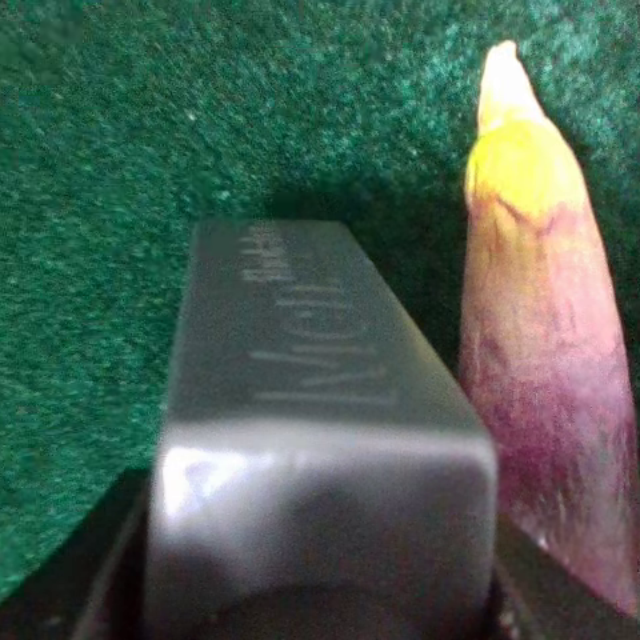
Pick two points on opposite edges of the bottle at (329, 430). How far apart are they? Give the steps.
True size ≈ 3.2 cm
Opposite edges: (163, 430), (484, 430)
Size in the image = 484 - 163 = 321 px
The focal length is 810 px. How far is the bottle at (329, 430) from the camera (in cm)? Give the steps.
Depth = focal length × true size / size in the image = 810 × 3.2 / 321 = 8.1 cm
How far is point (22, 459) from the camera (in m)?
0.18
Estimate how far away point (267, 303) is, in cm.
11.4
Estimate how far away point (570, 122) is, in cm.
17.1
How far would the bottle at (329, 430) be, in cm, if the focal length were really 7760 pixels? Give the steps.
Depth = focal length × true size / size in the image = 7760 × 3.2 / 321 = 77.4 cm
